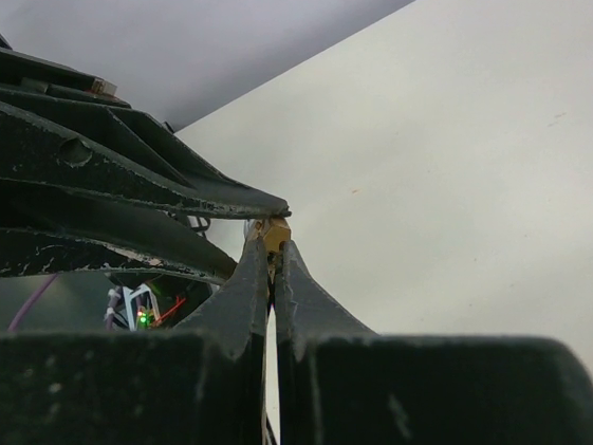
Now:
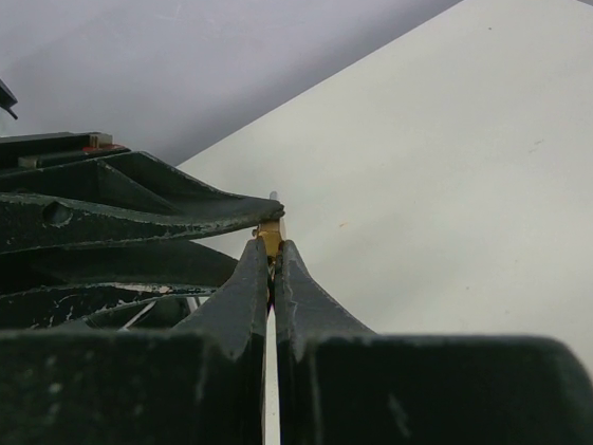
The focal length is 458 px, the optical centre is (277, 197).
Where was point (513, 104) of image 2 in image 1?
[534, 74]
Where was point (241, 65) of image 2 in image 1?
[256, 23]
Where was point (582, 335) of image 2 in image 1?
[584, 311]
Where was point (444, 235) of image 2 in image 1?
[455, 207]
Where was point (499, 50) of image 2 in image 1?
[524, 14]
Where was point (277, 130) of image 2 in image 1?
[291, 92]
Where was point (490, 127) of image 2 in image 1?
[509, 97]
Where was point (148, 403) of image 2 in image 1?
on the gripper
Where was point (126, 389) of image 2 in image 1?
on the gripper
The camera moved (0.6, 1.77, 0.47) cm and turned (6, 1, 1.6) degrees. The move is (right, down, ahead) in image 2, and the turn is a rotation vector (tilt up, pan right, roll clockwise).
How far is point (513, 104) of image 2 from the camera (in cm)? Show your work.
In image 1: (534, 74)
Lens distortion: small
Without the rotation = (534, 74) rotated by (-6, -1, -1.6) degrees = (515, 118)
Disparity in y = 118 - 104 = 14 px
Pixels from centre = 118 - 197 = -79 px
Depth = (focal length * move down - pixels from centre * move ahead) / disparity = (458 * 1.77 - (-79) * 0.47) / 14 = (810.66 - (-37.13)) / 14 = 847.79 / 14 = 60.6 cm
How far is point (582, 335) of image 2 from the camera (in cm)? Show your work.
In image 1: (584, 311)
Lens distortion: small
Without the rotation = (584, 311) rotated by (-6, -1, -1.6) degrees = (586, 353)
Disparity in y = 353 - 335 = 18 px
Pixels from centre = 353 - 197 = 156 px
Depth = (focal length * move down - pixels from centre * move ahead) / disparity = (458 * 1.77 - 156 * 0.47) / 18 = (810.66 - 73.32) / 18 = 737.34 / 18 = 41.0 cm
